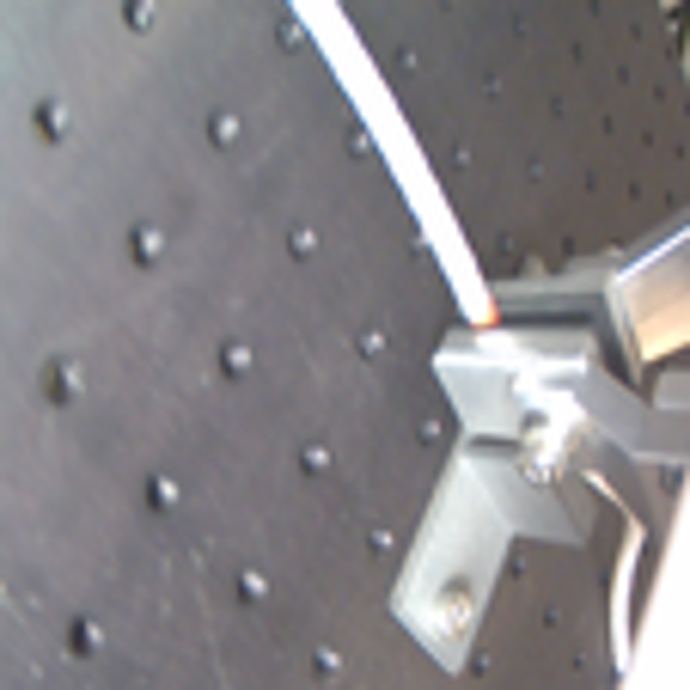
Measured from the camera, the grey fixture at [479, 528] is 166 mm away.
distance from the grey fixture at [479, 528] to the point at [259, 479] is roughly 67 mm
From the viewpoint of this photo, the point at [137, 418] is 114 mm away.
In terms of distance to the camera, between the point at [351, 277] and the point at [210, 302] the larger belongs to the point at [351, 277].
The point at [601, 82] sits 221 mm from the camera.
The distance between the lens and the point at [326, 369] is 140 mm.
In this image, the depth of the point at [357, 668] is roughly 144 mm.
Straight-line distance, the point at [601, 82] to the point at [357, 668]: 178 mm.
